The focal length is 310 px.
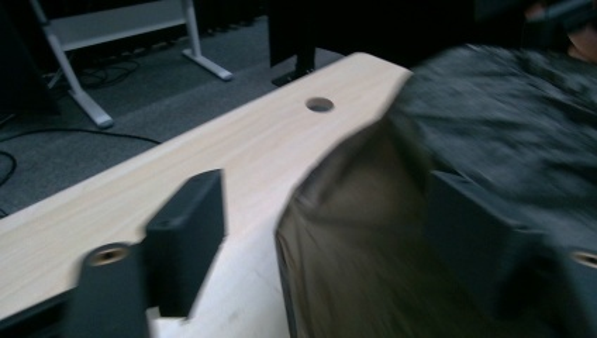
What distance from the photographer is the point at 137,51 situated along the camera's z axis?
2156 millimetres

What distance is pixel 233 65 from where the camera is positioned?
2072 mm

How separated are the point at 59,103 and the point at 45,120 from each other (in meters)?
0.15

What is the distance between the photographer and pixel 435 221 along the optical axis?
0.09 meters

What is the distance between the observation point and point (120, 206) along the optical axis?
0.35 metres

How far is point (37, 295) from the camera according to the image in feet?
0.91

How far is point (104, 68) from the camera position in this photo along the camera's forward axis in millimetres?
1967

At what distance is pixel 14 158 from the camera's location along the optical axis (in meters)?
1.35

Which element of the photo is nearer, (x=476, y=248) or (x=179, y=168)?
(x=476, y=248)

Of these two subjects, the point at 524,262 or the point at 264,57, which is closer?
the point at 524,262

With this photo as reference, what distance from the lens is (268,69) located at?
2.05m

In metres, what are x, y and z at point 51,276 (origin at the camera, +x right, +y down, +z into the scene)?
(-0.237, 0.103, 0.291)

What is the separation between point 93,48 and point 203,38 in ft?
2.46

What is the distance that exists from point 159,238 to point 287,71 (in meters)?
2.08

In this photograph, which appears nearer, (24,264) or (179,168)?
(24,264)

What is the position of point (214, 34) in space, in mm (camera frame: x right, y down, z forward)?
(-672, -1080, 2438)

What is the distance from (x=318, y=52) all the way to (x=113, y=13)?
127.5 centimetres

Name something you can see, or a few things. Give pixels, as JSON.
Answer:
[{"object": "bag", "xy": [423, 196]}]
